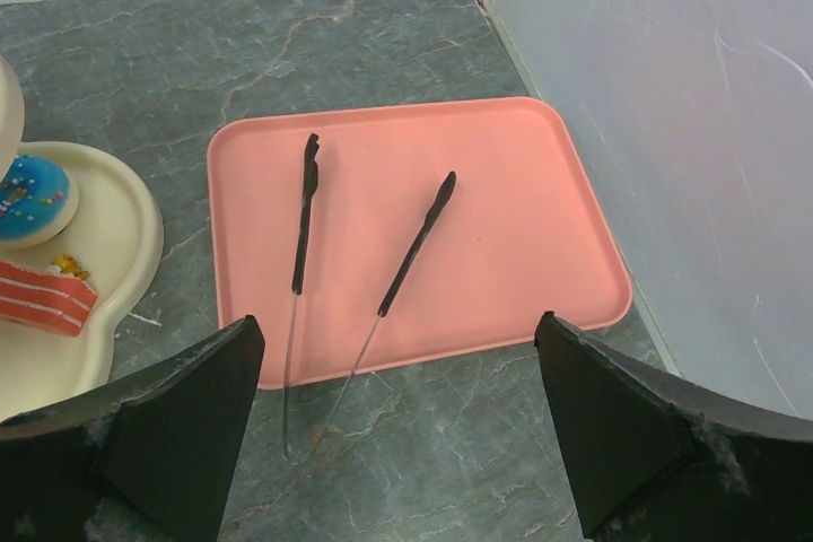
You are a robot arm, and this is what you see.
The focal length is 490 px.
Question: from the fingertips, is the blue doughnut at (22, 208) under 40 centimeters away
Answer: Yes.

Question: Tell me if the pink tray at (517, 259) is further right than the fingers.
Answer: Yes.

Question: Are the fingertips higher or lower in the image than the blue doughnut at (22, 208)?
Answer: Lower.

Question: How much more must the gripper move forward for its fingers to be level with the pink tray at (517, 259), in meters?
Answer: Approx. 0.17 meters.

